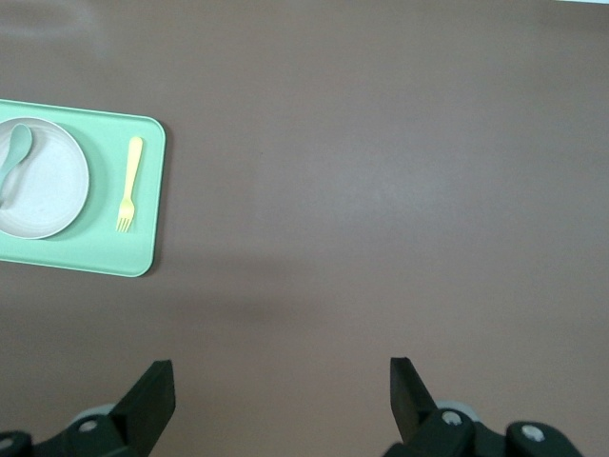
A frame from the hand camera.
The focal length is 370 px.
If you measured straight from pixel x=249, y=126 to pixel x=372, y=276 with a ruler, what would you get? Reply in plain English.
Close to 32.0 cm.

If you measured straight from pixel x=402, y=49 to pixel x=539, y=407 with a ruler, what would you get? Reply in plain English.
Close to 63.6 cm.

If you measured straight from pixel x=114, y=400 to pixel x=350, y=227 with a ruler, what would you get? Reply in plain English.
Close to 50.1 cm.

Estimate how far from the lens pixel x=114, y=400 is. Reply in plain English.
That's 62.7 cm.

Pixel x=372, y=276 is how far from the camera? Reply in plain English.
Somewhere near 61.0 cm.

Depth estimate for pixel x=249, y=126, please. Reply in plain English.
60.6 cm from the camera.

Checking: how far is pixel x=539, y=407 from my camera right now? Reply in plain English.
The depth is 61.0 cm.

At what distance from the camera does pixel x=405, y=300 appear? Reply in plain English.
Close to 61.0 cm.

